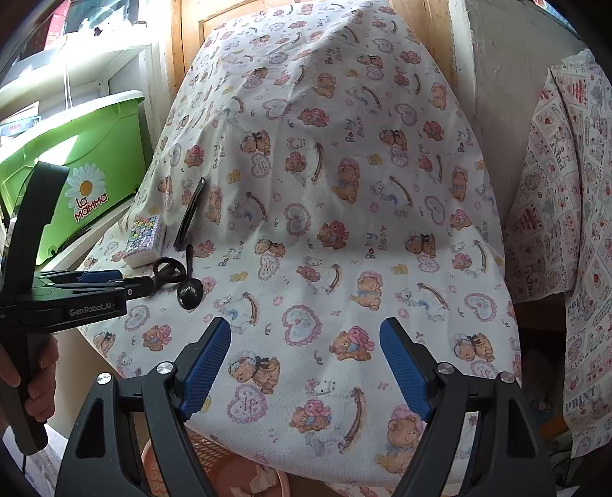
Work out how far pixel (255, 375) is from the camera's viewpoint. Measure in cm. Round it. Depth: 14 cm.
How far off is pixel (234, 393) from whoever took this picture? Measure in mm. Roughly 133 mm from the viewpoint.
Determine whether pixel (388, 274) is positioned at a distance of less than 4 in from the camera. no
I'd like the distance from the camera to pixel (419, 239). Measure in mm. 238 mm or so.
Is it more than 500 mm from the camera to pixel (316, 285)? no
